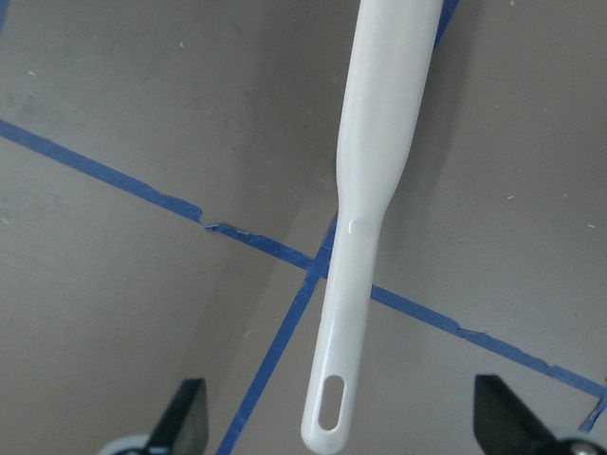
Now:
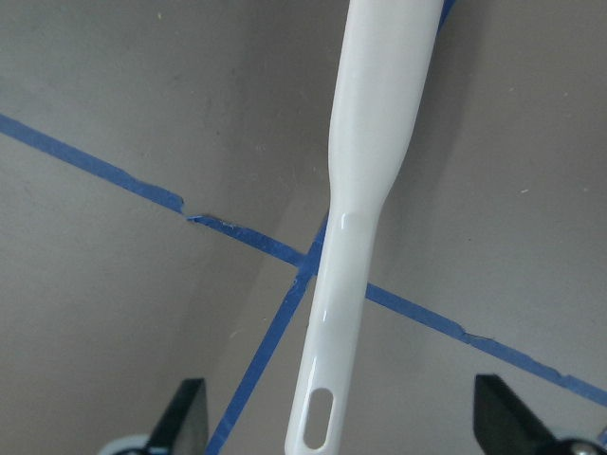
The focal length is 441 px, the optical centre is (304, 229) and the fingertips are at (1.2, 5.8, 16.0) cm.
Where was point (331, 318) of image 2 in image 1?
[341, 313]
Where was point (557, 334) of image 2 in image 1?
[543, 327]
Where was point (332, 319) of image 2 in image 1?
[342, 315]
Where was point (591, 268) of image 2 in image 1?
[572, 267]
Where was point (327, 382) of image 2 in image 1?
[338, 370]
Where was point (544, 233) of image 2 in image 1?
[529, 235]
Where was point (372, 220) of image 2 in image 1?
[376, 225]
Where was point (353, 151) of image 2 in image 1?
[358, 163]
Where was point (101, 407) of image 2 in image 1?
[121, 405]
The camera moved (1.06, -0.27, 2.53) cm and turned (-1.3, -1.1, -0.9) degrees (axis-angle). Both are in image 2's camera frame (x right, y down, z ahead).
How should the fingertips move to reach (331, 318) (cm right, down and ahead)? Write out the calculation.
In image 1: (341, 313)
Lens distortion: small
Without the rotation = (341, 313) rotated by (1.3, 1.1, 0.9) degrees = (348, 303)
Disparity in x = 348 - 331 = 17 px
Pixels from centre = 348 - 304 = 44 px
Depth = (focal length * move right - pixels from centre * move ahead) / disparity = (441 * 1.06 - 44 * 2.53) / 17 = (467.46 - 111.32) / 17 = 356.14 / 17 = 20.9 cm
Right of the camera = (x - centre x) * depth / focal length = (331 - 304) * 20.9 / 441 = 1.3 cm
Down from the camera = (y - centre y) * depth / focal length = (318 - 229) * 20.9 / 441 = 4.2 cm
Offset = (right, down, depth) - fingertips = (1.3, 4.2, 20.9) - (1.2, 5.8, 16.0) = (0.1, -1.6, 4.9) cm
Would the fingertips close on that exact spot? no
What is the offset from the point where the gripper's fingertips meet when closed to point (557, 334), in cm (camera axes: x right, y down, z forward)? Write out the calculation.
In image 1: (543, 327)
Lens distortion: small
Without the rotation = (543, 327) rotated by (1.3, 1.1, 0.9) degrees = (551, 321)
Disparity in y = 321 - 334 = -13 px
Pixels from centre = 321 - 229 = 92 px
Depth = (focal length * move down - pixels from centre * move ahead) / disparity = (441 * (-0.27) - 92 * 2.53) / (-13) = (-119.07 - 232.76) / (-13) = -351.83 / (-13) = 27.1 cm
Right of the camera = (x - centre x) * depth / focal length = (557 - 304) * 27.1 / 441 = 15.5 cm
Down from the camera = (y - centre y) * depth / focal length = (334 - 229) * 27.1 / 441 = 6.5 cm
Offset = (right, down, depth) - fingertips = (15.5, 6.5, 27.1) - (1.2, 5.8, 16.0) = (14.3, 0.7, 11.1) cm
Would the fingertips close on that exact spot? no
